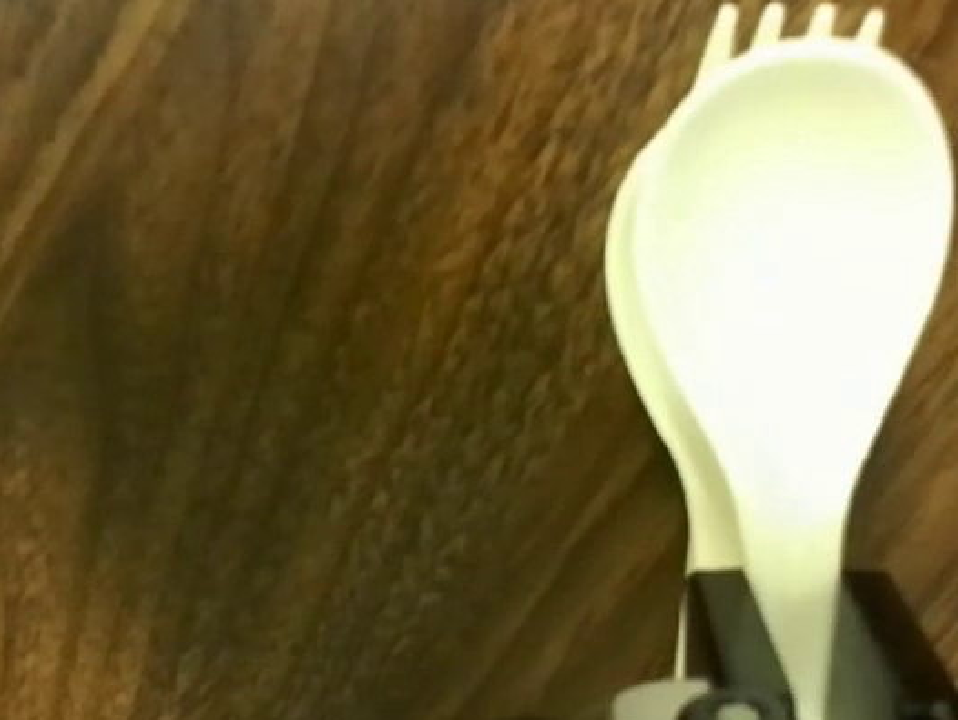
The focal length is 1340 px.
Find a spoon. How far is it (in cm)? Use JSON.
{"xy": [796, 245], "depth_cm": 16.1}
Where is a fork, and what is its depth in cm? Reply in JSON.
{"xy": [725, 41], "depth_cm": 17.0}
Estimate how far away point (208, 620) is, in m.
0.208
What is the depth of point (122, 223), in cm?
18.3
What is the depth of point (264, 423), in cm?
19.6
